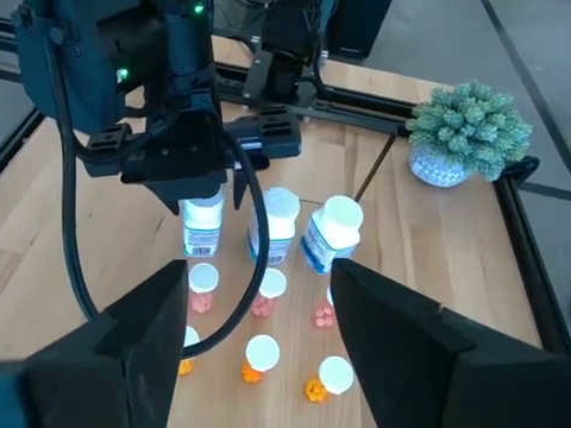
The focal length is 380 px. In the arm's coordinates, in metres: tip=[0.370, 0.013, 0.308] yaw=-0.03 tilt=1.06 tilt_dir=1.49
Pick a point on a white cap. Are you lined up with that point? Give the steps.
White cap: at (336, 372)
Where the gripper would land if lowered vertically: below the image
Error right in the image ≈ 0.093 m
Error up in the image ≈ 0.042 m
Image right, in the arm's axes = (cos(yaw), sin(yaw)) = (cos(-0.03), sin(-0.03)) = (1.000, -0.030)
Image up, in the arm's axes = (-sin(yaw), cos(yaw)) = (0.030, 1.000)
Move = error right * image right + error up * image up = 0.093 * (1.000, -0.030) + 0.042 * (0.030, 1.000) = (0.094, 0.039) m
Goal = tip + move = (0.370, 0.013) + (0.094, 0.039) = (0.464, 0.052) m
Length of the move = sqrt(0.094^2 + 0.039^2) = 0.102 m
Lined up (within 0.02 m)? 0.102 >= 0.02, so no
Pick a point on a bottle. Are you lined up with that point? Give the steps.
Bottle: at (331, 238)
Where the gripper would land if lowered vertically: below the image
Error right in the image ≈ 0.107 m
Error up in the image ≈ 0.169 m
Image right, in the arm's axes = (cos(yaw), sin(yaw)) = (cos(-0.03), sin(-0.03)) = (1.000, -0.030)
Image up, in the arm's axes = (-sin(yaw), cos(yaw)) = (0.030, 1.000)
Move = error right * image right + error up * image up = 0.107 * (1.000, -0.030) + 0.169 * (0.030, 1.000) = (0.112, 0.166) m
Goal = tip + move = (0.370, 0.013) + (0.112, 0.166) = (0.482, 0.179) m
Length of the move = sqrt(0.112^2 + 0.166^2) = 0.200 m
Lined up (within 0.02 m)? 0.200 >= 0.02, so no
